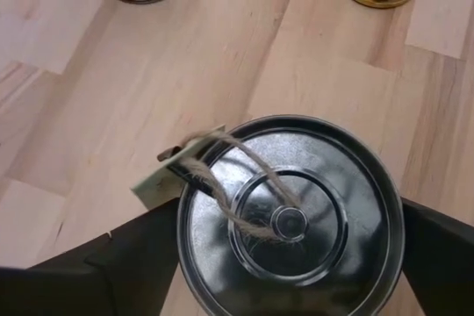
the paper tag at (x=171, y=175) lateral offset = Left 41 mm.
